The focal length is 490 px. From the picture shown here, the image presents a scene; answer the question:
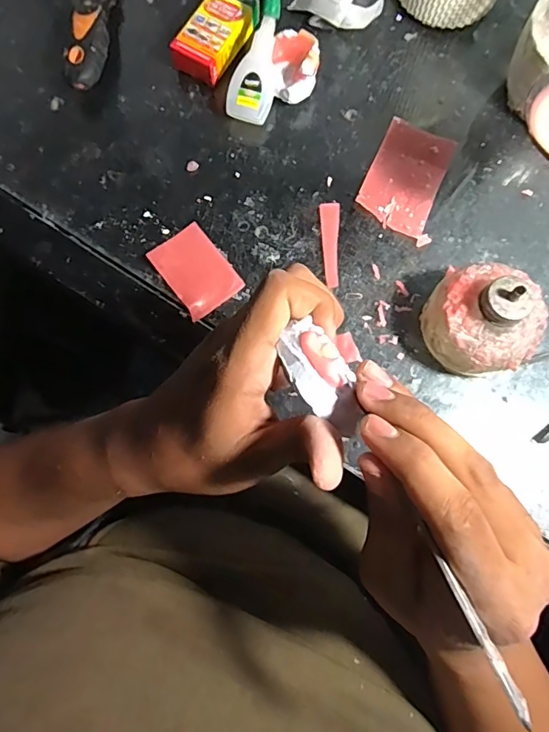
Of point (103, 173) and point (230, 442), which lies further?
point (103, 173)

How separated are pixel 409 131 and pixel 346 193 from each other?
74 mm

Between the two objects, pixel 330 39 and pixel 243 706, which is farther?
pixel 330 39

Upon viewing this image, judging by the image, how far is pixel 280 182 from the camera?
387 millimetres

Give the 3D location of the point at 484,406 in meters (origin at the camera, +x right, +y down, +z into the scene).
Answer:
(0.152, 0.029, 0.351)

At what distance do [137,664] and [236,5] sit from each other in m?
0.465

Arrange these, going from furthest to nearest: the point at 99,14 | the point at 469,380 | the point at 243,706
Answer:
the point at 99,14
the point at 469,380
the point at 243,706

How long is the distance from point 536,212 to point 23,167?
1.346 ft

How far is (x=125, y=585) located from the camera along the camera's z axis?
296 millimetres

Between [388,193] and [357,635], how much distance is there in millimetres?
320

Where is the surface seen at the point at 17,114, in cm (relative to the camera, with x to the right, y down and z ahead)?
(-21.1, -20.6, 39.9)

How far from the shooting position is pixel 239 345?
0.219m

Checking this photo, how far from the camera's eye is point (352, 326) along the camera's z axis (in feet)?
1.192

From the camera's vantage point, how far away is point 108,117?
1.313 feet

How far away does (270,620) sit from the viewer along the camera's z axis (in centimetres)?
30.7

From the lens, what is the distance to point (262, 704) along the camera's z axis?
262 millimetres

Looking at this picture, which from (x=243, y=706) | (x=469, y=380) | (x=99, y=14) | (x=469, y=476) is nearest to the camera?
(x=469, y=476)

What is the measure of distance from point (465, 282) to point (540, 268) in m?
0.098

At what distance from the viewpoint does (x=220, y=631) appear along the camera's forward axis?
0.953ft

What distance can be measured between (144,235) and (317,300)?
206 millimetres

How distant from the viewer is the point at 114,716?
229 mm

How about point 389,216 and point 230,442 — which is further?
point 389,216

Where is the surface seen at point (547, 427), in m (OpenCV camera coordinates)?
(0.193, 0.043, 0.342)
